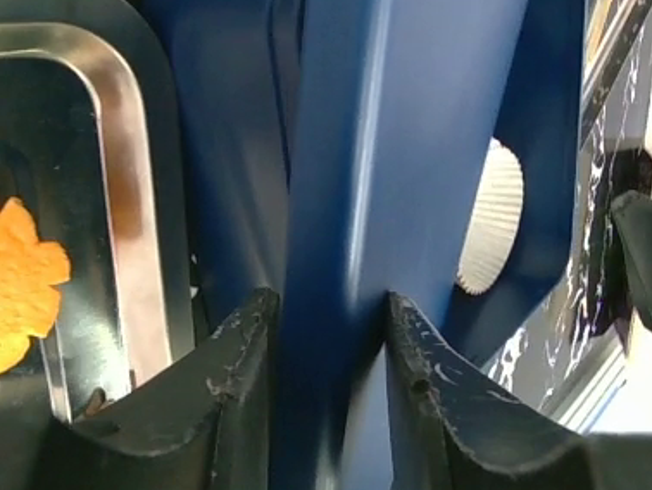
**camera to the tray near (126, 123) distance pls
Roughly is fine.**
190 millimetres

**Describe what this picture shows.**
Two dark gripper fingers are around the edge of a glossy blue container, with a metal tray holding a flat orange piece on the left and a pale ridged round object on the right.

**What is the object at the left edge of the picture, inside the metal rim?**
It is a flat orange piece with a wavy, flower-like outline.

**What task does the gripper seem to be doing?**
Gripping or moving a blue container

